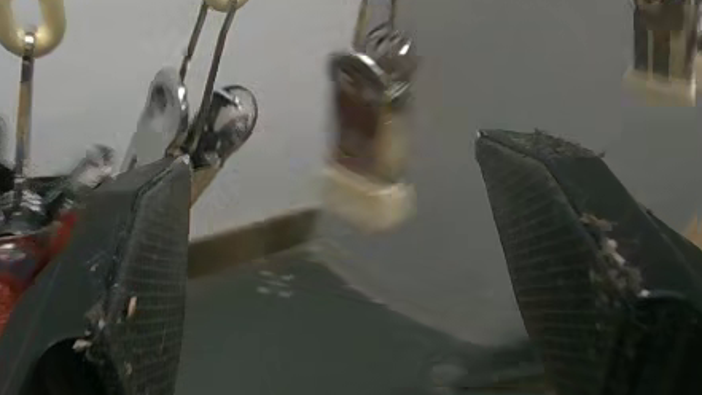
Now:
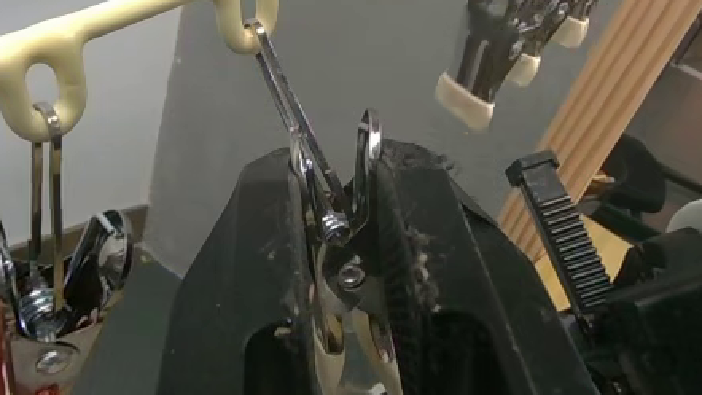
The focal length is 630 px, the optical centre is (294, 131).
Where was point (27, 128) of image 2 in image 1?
moved
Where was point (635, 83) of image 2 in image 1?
out of view
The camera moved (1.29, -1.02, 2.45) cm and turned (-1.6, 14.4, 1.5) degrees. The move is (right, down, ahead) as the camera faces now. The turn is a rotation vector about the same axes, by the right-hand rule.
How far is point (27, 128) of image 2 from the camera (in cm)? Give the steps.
In image 1: it moved, so can't triangulate
Estimated depth ≈ 10.3 cm
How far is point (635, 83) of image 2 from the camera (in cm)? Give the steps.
In image 1: out of view, so can't triangulate
Estimated depth ≈ 39.5 cm
